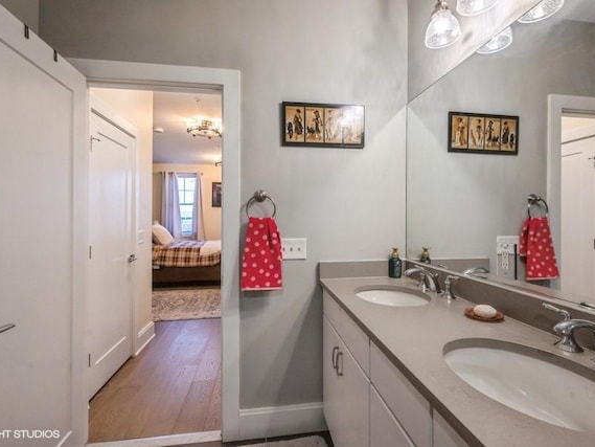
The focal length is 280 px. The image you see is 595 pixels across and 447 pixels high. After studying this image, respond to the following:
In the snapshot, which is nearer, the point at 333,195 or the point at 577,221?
the point at 577,221

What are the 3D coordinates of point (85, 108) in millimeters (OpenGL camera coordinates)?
(-1127, 612, -1505)

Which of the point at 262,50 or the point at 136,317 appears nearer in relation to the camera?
the point at 262,50

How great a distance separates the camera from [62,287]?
136 cm

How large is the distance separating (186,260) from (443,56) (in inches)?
179

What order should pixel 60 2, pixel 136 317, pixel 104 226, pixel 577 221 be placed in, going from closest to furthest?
pixel 577 221 < pixel 60 2 < pixel 104 226 < pixel 136 317

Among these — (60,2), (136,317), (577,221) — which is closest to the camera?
(577,221)

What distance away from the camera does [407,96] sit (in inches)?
68.0

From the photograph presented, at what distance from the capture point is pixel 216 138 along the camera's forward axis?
4866 millimetres

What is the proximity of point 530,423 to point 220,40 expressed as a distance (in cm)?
196

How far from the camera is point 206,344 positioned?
276 cm

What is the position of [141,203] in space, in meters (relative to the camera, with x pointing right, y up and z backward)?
(-1.47, 0.19, -2.67)

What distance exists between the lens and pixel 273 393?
5.38ft

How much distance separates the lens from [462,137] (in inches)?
55.1

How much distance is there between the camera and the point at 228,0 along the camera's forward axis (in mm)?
1576

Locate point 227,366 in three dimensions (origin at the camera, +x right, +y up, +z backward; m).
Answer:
(-0.39, -0.81, -1.58)

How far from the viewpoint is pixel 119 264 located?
2292mm

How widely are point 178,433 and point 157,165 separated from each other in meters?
6.80

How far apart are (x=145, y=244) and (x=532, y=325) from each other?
9.72 ft

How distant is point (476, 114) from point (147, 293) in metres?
3.11

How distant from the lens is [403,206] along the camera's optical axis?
5.70 ft

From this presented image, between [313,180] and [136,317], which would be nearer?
[313,180]

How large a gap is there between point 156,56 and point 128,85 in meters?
0.23
